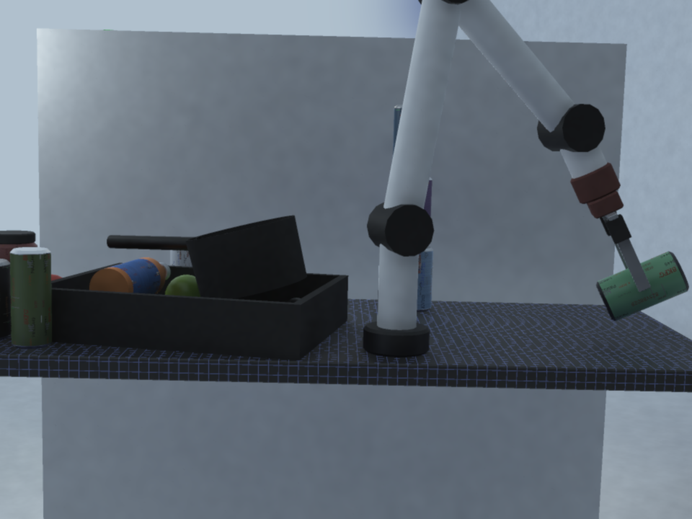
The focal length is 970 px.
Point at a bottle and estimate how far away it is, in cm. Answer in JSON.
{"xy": [132, 277], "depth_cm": 137.7}
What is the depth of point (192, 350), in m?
1.313
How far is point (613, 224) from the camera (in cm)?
140.1
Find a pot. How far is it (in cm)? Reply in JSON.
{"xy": [234, 256], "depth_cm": 139.1}
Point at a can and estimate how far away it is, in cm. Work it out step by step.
Position in the image: (31, 298)
Endpoints: (30, 247), (31, 348)
Apparent span = sqrt((31 - 30)^2 + (348 - 247)^2) = 101 px
Real span: about 13.7 cm
Distance from the camera = focal length * real span / apparent span = 970 * 13.7 / 101 = 131.6 cm
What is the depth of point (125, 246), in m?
1.561
